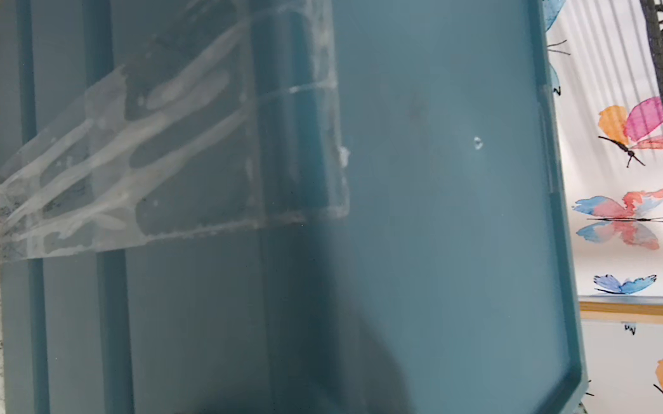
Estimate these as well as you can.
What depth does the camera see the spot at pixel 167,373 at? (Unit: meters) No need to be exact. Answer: Approximately 0.09 m.
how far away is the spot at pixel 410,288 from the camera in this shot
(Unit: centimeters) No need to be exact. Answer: Approximately 10 cm.
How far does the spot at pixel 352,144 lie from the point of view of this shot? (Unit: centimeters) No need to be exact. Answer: Approximately 9 cm.
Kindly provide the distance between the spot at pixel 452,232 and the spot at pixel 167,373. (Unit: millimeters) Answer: Approximately 81 mm.
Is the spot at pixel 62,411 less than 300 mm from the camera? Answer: Yes.
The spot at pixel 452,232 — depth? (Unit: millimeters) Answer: Approximately 122 mm.
